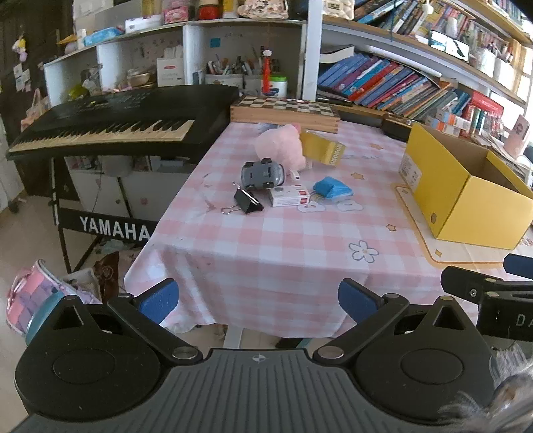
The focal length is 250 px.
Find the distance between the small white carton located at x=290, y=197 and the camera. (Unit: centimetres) 34.3 cm, roughly.
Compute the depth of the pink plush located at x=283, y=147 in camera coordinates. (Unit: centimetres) It's roughly 36.8 cm from the lens.
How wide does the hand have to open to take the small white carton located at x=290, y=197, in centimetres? The small white carton located at x=290, y=197: about 3.3 cm.
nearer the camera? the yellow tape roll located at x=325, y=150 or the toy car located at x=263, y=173 The toy car is the nearer one.
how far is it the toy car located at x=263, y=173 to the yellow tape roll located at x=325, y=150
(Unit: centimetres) I'd say 13.3 cm.
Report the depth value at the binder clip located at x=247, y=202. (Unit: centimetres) The camera is 33.0 cm from the binder clip located at x=247, y=202.
